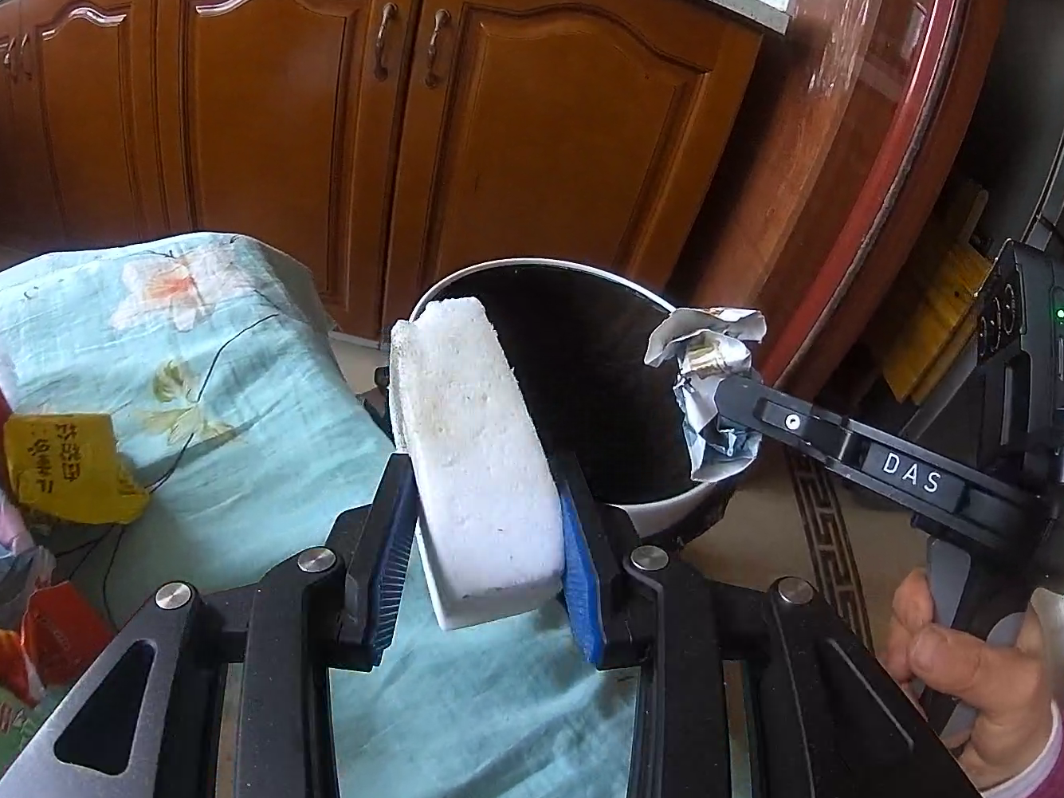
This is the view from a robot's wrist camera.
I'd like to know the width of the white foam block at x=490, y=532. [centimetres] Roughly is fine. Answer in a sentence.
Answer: The real-world width of the white foam block at x=490, y=532 is close to 3 cm.
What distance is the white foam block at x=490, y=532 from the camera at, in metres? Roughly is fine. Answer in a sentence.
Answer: The white foam block at x=490, y=532 has a depth from the camera of 0.10 m.
